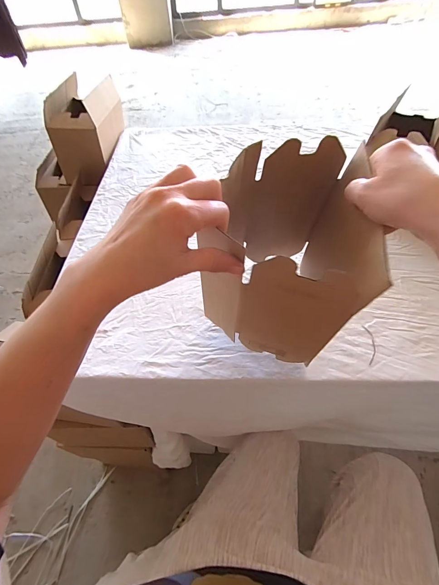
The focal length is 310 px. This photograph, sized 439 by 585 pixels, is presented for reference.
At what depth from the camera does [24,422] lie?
232 millimetres

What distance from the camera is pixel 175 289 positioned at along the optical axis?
0.549 metres

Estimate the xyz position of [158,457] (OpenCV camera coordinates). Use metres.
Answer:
(-0.150, 0.406, 0.746)

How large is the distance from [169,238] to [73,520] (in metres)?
1.096

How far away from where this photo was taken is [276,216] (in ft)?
1.441

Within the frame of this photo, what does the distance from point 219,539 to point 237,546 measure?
0.028m

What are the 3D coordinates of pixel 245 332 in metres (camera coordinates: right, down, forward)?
(0.035, 0.052, 0.404)

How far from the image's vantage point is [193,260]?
0.844ft

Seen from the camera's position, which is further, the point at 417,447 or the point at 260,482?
the point at 417,447

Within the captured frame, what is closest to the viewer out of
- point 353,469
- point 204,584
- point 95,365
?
point 204,584

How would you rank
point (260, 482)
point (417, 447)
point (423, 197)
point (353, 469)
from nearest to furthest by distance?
point (423, 197)
point (260, 482)
point (353, 469)
point (417, 447)

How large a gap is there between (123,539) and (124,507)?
8.1 centimetres

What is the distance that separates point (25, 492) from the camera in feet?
3.064

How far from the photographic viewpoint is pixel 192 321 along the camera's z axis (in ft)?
1.661

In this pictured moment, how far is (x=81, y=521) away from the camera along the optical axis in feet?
3.036

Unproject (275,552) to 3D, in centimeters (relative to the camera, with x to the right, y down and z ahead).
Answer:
(8.1, 37.9, 44.9)

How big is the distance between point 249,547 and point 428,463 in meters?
0.833

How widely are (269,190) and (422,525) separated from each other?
0.605m

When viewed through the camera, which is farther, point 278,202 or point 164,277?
point 278,202

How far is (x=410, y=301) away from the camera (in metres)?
0.524

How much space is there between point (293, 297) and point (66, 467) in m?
1.133

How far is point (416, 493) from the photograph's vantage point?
57.5cm

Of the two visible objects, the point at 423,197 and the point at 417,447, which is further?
the point at 417,447
